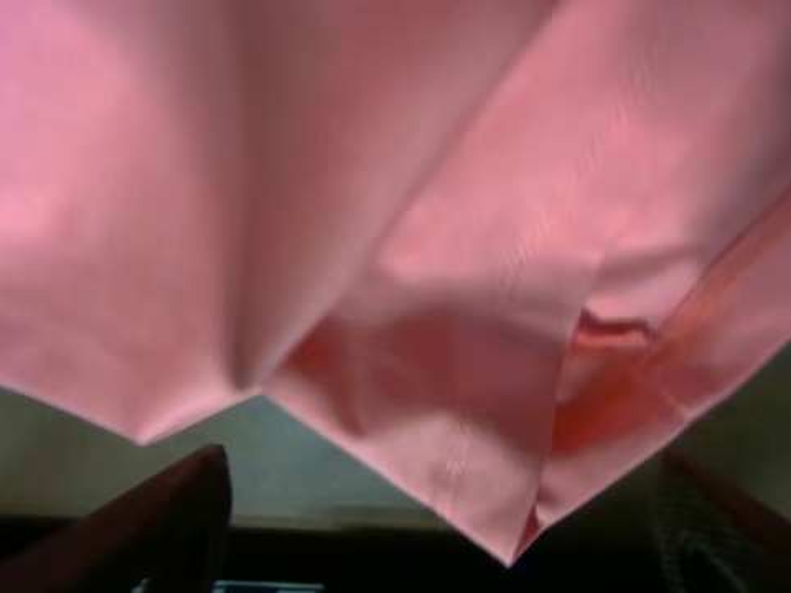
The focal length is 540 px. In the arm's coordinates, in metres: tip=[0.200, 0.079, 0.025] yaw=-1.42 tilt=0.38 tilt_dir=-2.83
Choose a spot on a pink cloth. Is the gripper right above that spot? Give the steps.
Pink cloth: pixel (473, 221)
Going straight down, the gripper lands at: (435, 405)
Error right in the picture ~ 0.008 m
Error up in the picture ~ 0.028 m
Picture right, in the arm's axes = (cos(yaw), sin(yaw)) = (cos(-1.42), sin(-1.42)) = (0.150, -0.989)
Picture up, in the arm's axes = (-sin(yaw), cos(yaw)) = (0.989, 0.150)
Move = error right * picture right + error up * picture up = 0.008 * (0.150, -0.989) + 0.028 * (0.989, 0.150) = (0.029, -0.004) m
Target = tip + move = (0.200, 0.079) + (0.029, -0.004) = (0.229, 0.075) m
Distance to move = sqrt(0.029**2 + (-0.004)**2) = 0.029 m
Lined up (within 0.02 m)? 0.029 >= 0.02, so no
